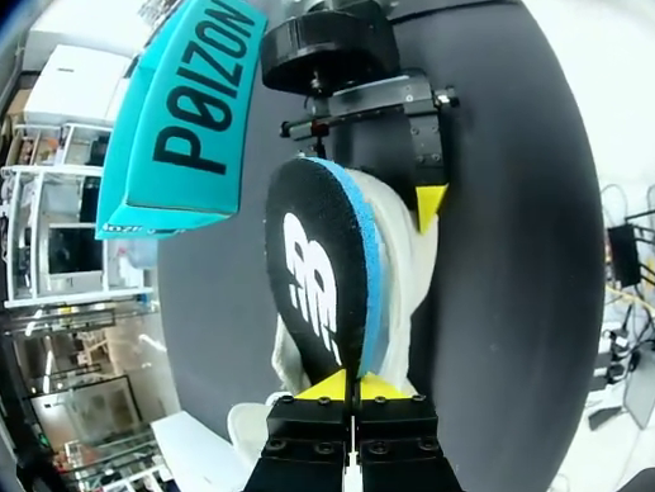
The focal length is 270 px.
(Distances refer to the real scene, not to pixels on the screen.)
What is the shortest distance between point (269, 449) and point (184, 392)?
0.553 m

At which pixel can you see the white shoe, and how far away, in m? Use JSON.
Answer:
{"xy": [412, 265], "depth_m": 0.158}

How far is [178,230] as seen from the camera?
399 millimetres

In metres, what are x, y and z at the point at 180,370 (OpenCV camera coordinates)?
(-0.319, 0.251, 0.460)

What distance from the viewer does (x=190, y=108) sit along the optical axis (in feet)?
0.883

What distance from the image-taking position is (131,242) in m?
1.786

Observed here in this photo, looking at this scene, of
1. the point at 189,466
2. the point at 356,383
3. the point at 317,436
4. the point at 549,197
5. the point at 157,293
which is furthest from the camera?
the point at 157,293

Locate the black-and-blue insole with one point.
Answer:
(311, 278)

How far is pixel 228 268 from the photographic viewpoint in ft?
1.151

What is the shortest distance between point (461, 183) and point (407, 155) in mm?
55

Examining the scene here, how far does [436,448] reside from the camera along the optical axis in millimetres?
59

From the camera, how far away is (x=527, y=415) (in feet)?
0.480

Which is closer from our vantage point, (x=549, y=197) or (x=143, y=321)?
(x=549, y=197)

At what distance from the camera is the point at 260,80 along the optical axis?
345mm

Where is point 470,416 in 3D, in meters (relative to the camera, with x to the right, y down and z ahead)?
(0.124, 0.149, 0.176)

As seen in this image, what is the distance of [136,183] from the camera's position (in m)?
0.221

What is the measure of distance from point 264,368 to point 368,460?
286 millimetres

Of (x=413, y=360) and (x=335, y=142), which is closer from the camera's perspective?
(x=413, y=360)

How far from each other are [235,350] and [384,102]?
1.146 feet
